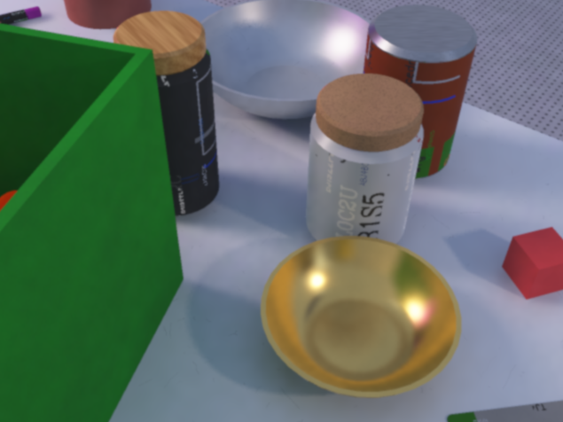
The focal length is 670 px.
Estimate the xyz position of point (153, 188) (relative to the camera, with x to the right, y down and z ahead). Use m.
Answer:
(-0.068, -0.012, 0.357)

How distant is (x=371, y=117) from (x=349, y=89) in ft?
0.099

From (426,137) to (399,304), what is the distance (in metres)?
0.129

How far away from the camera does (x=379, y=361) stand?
0.390 m

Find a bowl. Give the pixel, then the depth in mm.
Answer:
[361, 316], 413 mm

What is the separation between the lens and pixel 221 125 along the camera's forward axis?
55.7 centimetres

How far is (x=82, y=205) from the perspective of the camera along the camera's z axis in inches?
11.19

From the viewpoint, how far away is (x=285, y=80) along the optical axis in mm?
600

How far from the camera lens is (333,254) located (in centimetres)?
42.5

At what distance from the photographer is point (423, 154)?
0.489m

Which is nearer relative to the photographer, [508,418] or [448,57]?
[508,418]

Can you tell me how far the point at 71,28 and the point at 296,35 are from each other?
9.07 inches

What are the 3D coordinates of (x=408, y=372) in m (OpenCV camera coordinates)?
(0.071, 0.091, 0.377)

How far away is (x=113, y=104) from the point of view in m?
0.293

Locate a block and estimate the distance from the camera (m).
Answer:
[540, 262], 0.413 m

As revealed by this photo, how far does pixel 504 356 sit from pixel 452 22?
226 mm

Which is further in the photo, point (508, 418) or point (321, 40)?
point (321, 40)

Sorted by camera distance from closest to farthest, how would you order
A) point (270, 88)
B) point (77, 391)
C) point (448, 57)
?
1. point (77, 391)
2. point (448, 57)
3. point (270, 88)

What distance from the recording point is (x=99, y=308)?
0.323 meters
